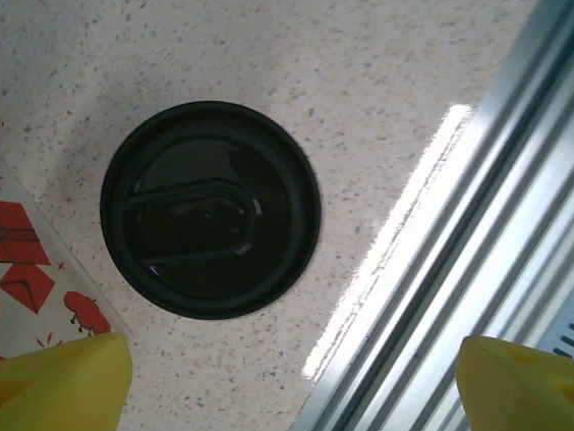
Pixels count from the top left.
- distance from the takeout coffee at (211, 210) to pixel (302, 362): 0.181 m
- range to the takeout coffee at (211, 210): 0.147 m
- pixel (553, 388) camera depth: 0.066 m
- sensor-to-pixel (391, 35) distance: 0.255 m
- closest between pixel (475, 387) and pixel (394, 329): Pixel (475, 387)
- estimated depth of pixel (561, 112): 0.267 m
